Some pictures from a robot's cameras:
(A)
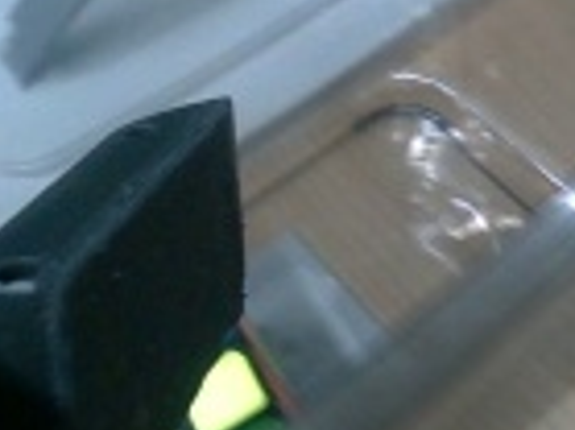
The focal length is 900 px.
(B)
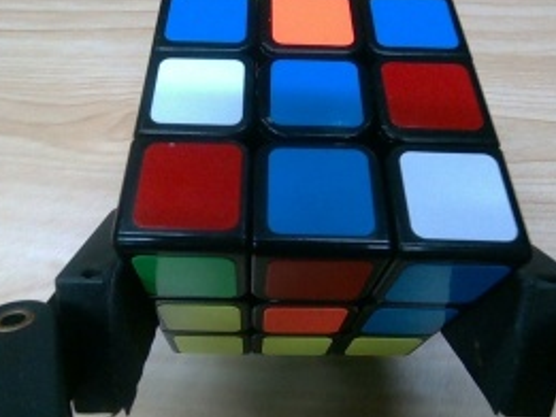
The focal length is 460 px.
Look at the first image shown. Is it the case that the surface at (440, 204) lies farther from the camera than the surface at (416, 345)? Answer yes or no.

yes

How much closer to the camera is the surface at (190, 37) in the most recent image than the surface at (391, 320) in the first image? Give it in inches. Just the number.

7.6

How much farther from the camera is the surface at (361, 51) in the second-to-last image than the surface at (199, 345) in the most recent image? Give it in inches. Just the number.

9.2

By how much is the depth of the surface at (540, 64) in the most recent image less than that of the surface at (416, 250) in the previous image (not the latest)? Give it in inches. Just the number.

4.1

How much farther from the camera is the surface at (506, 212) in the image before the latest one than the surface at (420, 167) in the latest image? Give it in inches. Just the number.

8.3

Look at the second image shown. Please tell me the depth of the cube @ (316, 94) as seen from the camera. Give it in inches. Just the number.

2.8

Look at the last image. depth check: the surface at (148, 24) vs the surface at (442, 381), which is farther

surface at (148, 24)

